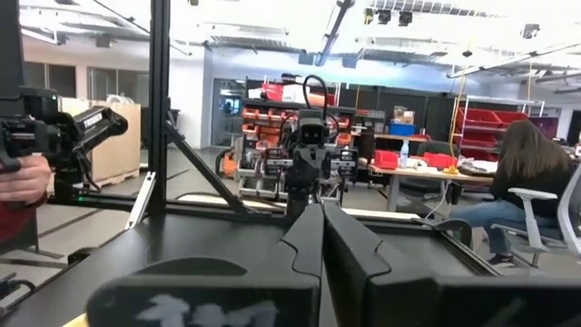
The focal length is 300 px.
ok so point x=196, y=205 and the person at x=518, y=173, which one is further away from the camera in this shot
The person at x=518, y=173
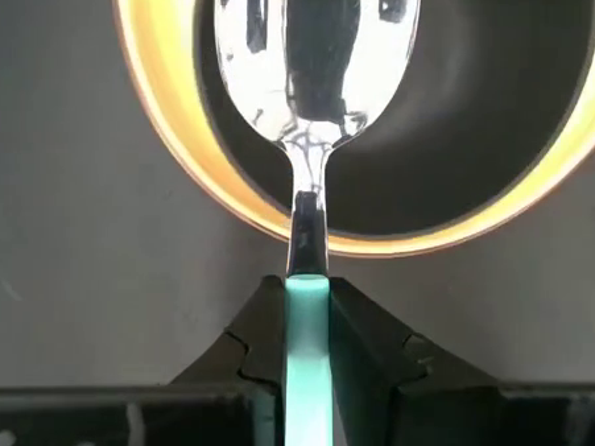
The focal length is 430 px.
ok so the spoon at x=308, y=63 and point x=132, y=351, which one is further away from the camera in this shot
Point x=132, y=351
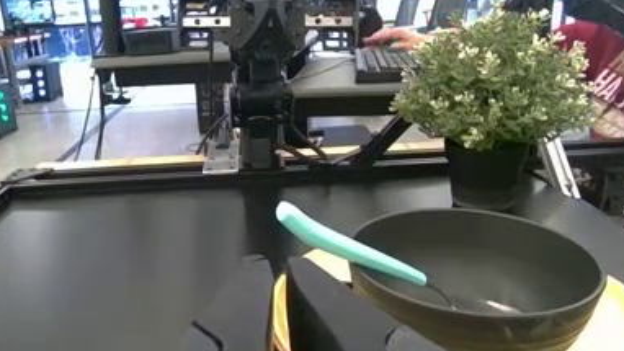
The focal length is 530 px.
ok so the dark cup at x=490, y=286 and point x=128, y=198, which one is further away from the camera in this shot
Point x=128, y=198
